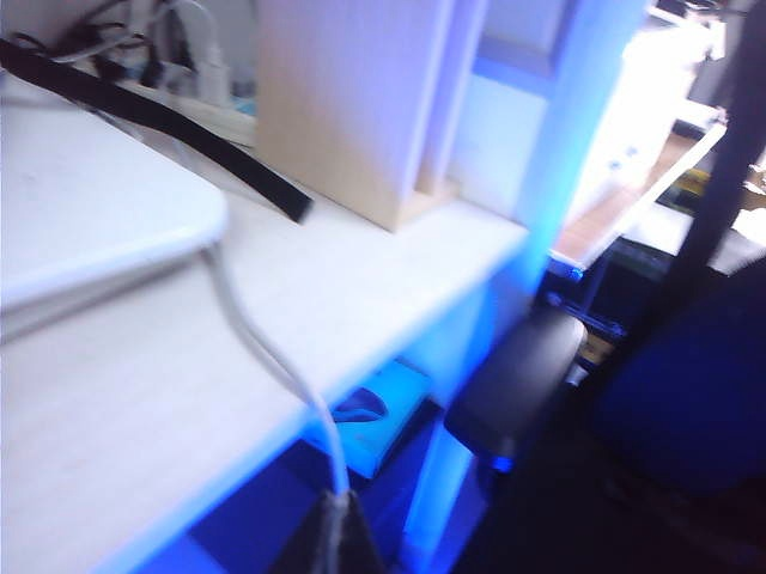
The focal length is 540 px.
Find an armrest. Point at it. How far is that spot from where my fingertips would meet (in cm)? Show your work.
Where the fingertips would meet: pixel (340, 506), depth: about 9.5 cm
Armrest: pixel (504, 403), depth: about 48.3 cm
Forward = object depth - fingertip depth = 48.3 - 9.5 = 38.8 cm
Right of the fingertips: about 10.8 cm
Down from the fingertips: about 6.4 cm
Distance = sqrt(forward^2 + right^2 + down^2) = sqrt(38.8^2 + 10.8^2 + 6.4^2) = 40.8 cm
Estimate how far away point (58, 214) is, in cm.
34.8
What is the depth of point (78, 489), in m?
0.264
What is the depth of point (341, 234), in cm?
49.0
